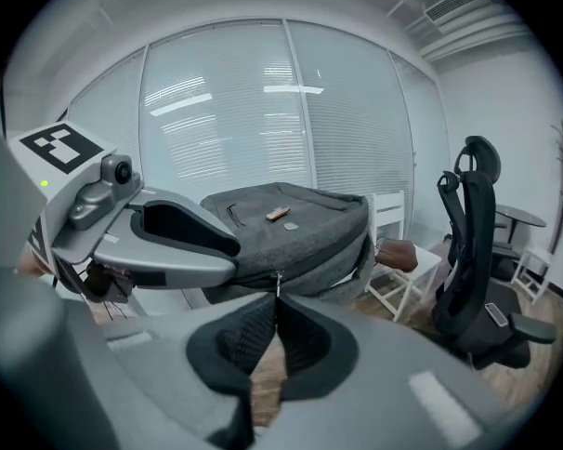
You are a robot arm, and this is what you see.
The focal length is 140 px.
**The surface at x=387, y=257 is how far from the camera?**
77.6 cm

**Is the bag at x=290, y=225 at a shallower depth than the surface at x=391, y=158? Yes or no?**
yes

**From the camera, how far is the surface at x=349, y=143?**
86.3 cm

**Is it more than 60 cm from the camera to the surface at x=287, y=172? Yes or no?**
yes

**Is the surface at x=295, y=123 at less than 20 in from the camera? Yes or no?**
no

